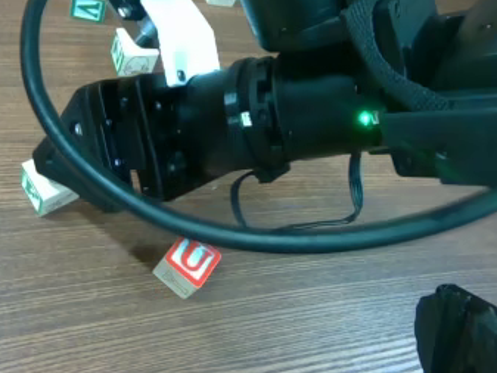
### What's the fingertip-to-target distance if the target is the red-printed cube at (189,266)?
About 0.218m.

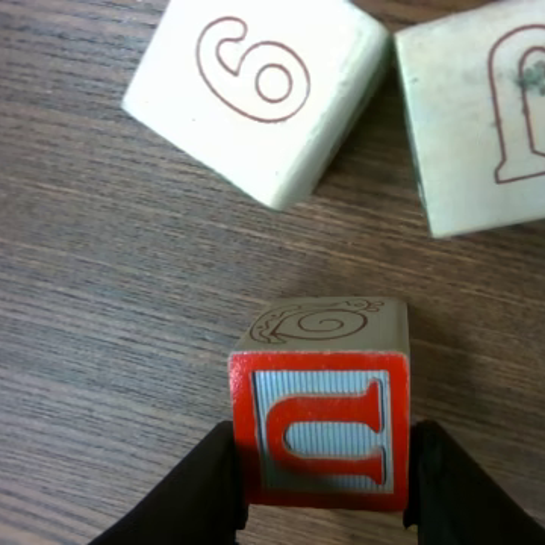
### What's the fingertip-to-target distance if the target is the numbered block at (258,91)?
About 0.065m.

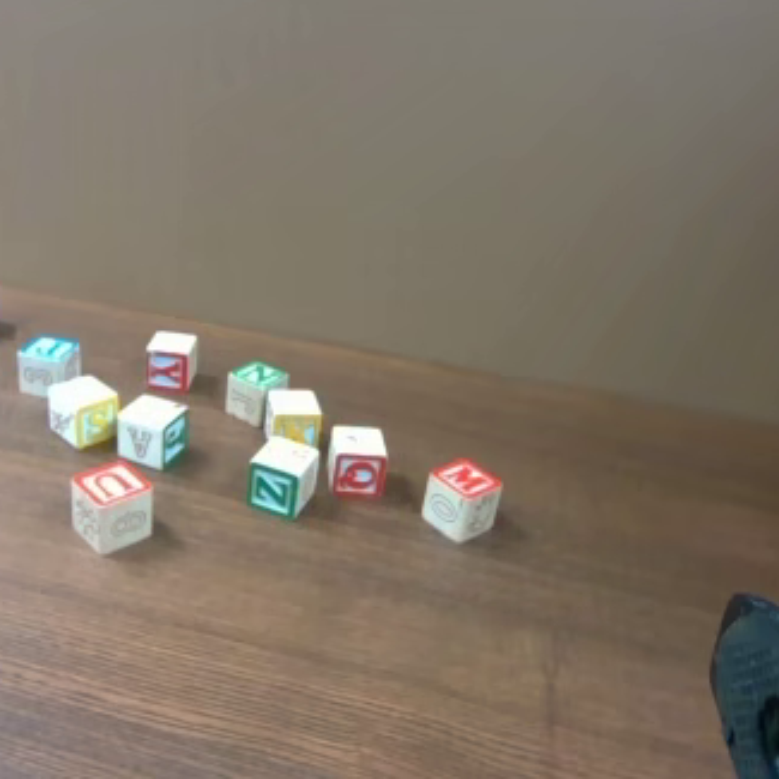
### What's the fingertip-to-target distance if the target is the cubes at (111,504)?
About 0.305m.

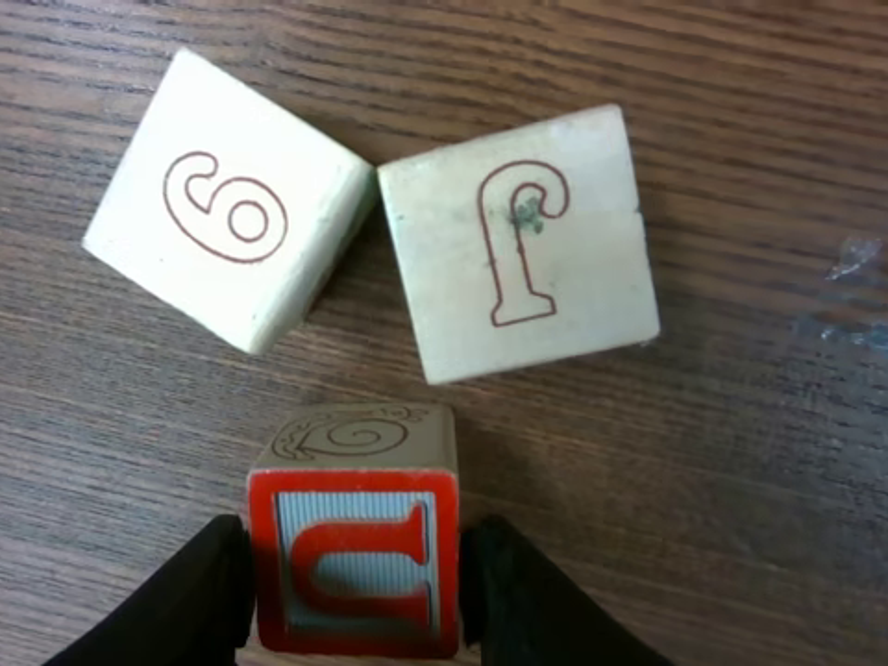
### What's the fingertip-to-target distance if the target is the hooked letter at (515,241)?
About 0.054m.

